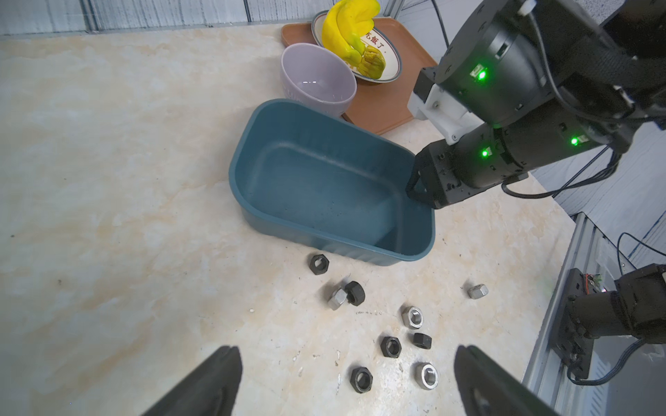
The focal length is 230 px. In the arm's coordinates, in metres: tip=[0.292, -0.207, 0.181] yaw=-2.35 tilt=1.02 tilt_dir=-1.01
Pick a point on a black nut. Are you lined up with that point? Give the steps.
Black nut: at (361, 380)
Spot straight below the gripper: (281, 354)
Gap right in the image ≈ 0.087 m
Gap up in the image ≈ -0.022 m
Image right, in the arm's axes = (cos(yaw), sin(yaw)) = (cos(-2.35), sin(-2.35)) = (-0.703, -0.711)
Image up, in the arm's axes = (-sin(yaw), cos(yaw)) = (0.711, -0.703)
Move = gap right × image right + gap up × image up = 0.087 × (-0.703, -0.711) + (-0.022) × (0.711, -0.703) = (-0.077, -0.046) m
Target = tip + move = (0.292, -0.207) + (-0.077, -0.046) = (0.215, -0.253) m
Length of the move = √((-0.077)² + (-0.046)²) = 0.090 m
Lined up (within 0.02 m)? 0.090 ≥ 0.02, so no
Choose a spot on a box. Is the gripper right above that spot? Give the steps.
Box: at (324, 187)
Spot straight below the gripper: (281, 354)
Gap right in the image ≈ 0.036 m
Gap up in the image ≈ 0.194 m
Image right, in the arm's axes = (cos(yaw), sin(yaw)) = (cos(-2.35), sin(-2.35)) = (-0.703, -0.711)
Image up, in the arm's axes = (-sin(yaw), cos(yaw)) = (0.711, -0.703)
Move = gap right × image right + gap up × image up = 0.036 × (-0.703, -0.711) + 0.194 × (0.711, -0.703) = (0.113, -0.162) m
Target = tip + move = (0.292, -0.207) + (0.113, -0.162) = (0.405, -0.369) m
Length of the move = √(0.113² + (-0.162)²) = 0.198 m
Lined up (within 0.02 m)? 0.198 ≥ 0.02, so no
